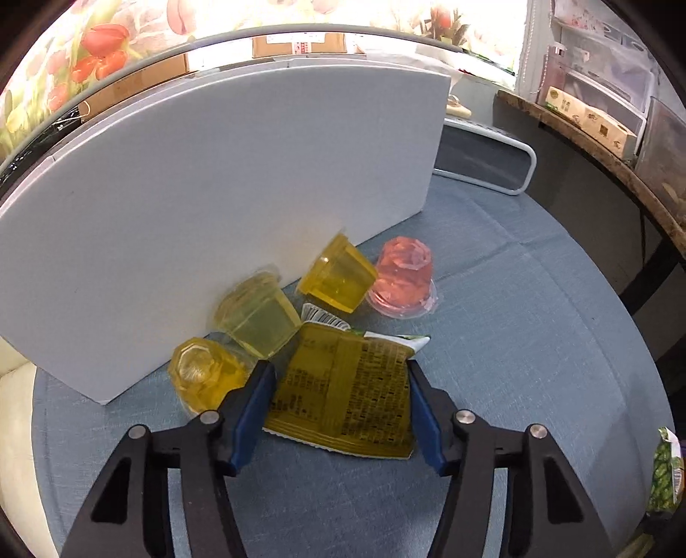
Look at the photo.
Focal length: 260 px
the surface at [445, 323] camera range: 5.8 inches.
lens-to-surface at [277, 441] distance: 4.2 inches.
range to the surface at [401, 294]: 5.7 inches.
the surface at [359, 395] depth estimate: 4.0 inches.
